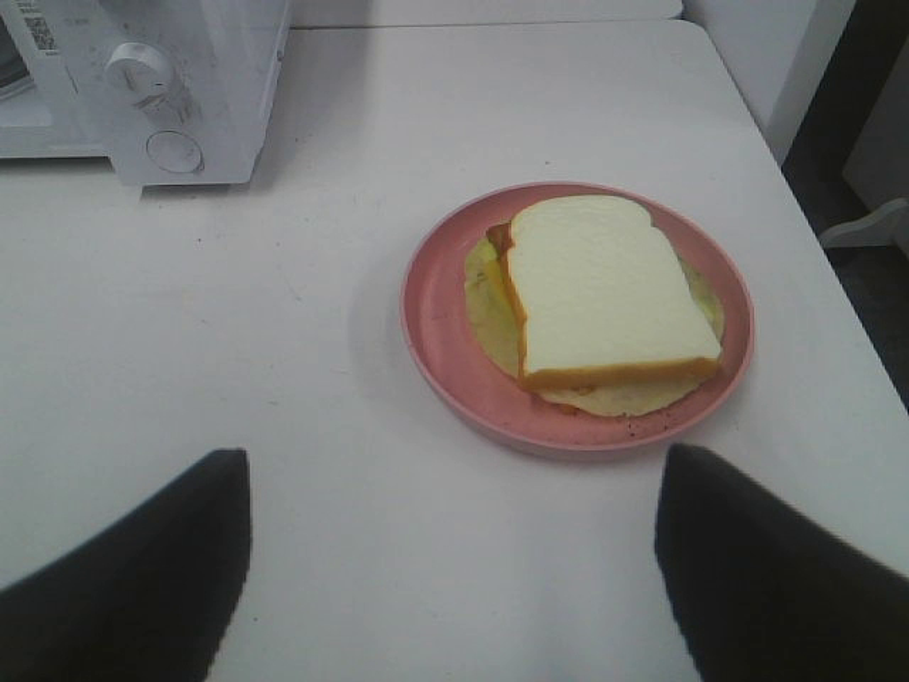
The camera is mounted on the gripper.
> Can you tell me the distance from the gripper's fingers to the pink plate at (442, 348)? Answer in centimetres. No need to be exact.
approximately 31 cm
